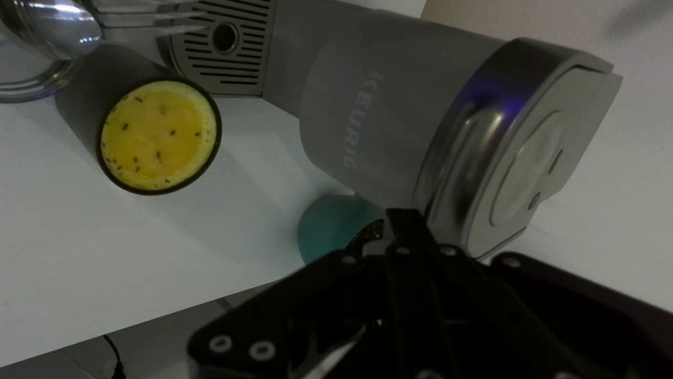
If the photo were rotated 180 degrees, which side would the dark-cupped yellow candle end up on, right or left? right
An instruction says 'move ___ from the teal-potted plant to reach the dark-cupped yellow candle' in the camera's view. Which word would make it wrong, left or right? right
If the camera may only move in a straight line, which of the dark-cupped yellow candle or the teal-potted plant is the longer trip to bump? the teal-potted plant
